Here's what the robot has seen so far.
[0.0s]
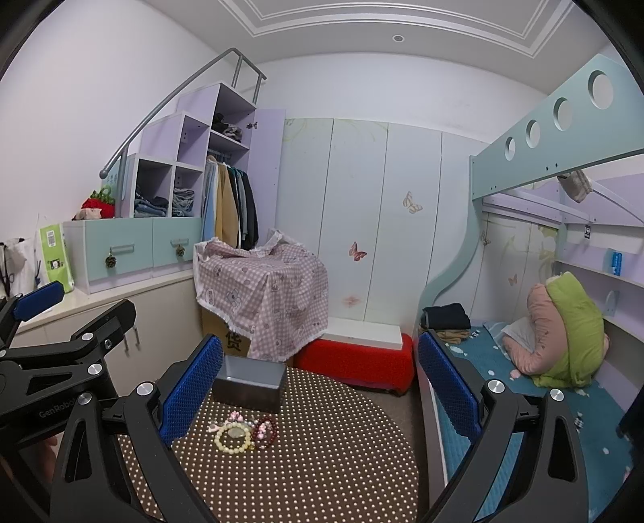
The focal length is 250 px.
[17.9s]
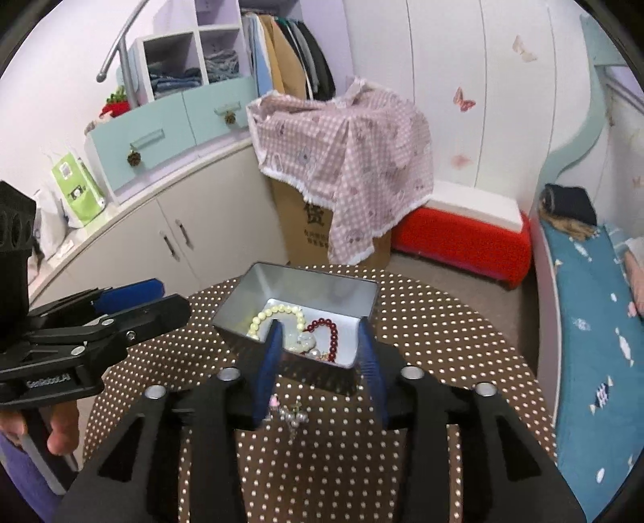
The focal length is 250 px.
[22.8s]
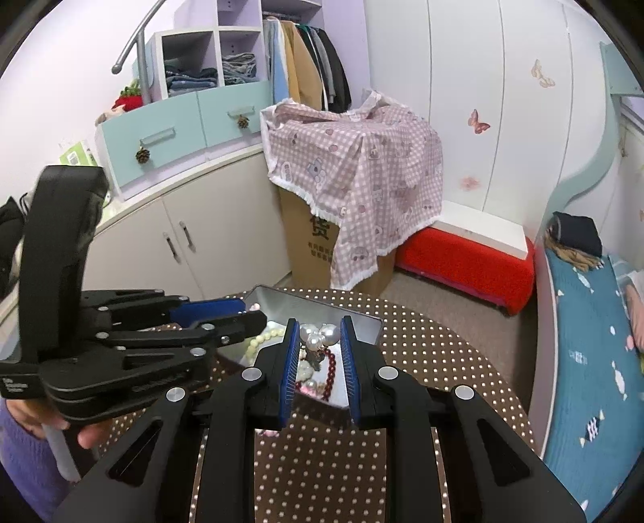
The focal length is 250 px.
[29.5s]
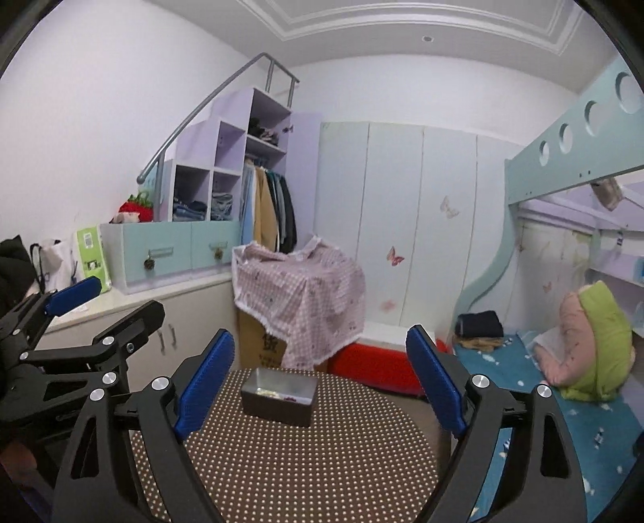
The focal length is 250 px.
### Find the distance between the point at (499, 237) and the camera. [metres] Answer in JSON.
{"result_m": 1.36}

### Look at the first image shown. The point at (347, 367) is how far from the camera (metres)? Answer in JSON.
{"result_m": 1.49}

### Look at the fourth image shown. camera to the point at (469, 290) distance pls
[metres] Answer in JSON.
{"result_m": 1.48}

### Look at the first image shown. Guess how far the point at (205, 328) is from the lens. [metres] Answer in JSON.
{"result_m": 1.28}

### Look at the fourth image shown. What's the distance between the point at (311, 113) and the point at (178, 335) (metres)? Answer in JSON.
{"result_m": 1.78}

